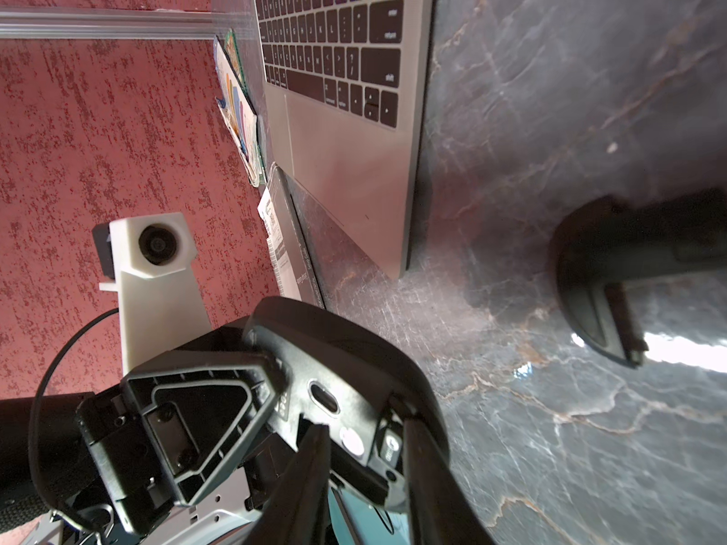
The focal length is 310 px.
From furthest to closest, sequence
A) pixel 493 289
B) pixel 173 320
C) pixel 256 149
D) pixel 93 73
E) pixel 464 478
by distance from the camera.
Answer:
1. pixel 93 73
2. pixel 256 149
3. pixel 464 478
4. pixel 173 320
5. pixel 493 289

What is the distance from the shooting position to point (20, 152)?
545 millimetres

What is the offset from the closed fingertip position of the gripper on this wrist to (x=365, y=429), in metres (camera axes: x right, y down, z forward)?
(0.001, -0.001, 0.005)

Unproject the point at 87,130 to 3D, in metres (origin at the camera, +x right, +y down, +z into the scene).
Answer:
(-0.537, -0.258, 0.586)

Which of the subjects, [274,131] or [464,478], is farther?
[274,131]

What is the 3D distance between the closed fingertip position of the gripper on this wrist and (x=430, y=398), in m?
0.02

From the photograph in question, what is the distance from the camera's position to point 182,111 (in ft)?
2.15

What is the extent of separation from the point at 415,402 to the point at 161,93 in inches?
31.56

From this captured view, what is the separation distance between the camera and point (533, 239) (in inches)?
4.97

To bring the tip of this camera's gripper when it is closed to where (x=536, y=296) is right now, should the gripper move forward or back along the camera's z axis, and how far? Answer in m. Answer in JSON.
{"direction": "forward", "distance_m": 0.037}

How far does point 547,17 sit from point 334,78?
0.15 m

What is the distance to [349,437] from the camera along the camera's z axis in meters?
0.11

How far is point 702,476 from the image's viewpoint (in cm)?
9.8

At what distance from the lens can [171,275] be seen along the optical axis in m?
0.18

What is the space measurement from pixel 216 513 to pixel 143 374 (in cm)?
31.8

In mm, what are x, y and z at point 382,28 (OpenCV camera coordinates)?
(10, -120, 159)

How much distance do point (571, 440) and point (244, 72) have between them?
0.60 meters

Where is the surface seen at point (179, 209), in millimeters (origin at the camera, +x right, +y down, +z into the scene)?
(-396, -127, 652)

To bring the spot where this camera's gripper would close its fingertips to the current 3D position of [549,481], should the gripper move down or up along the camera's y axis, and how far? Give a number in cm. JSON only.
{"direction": "down", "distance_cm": 4.8}

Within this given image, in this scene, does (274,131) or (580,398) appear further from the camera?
(274,131)

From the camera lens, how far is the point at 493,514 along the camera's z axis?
0.676 feet

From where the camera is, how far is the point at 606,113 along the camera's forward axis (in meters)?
0.09

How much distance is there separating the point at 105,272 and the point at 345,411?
168 mm

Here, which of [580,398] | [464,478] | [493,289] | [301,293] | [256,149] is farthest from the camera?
[256,149]

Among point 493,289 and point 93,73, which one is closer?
point 493,289

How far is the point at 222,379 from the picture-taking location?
5.10 inches

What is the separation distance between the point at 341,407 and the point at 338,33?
0.21 meters
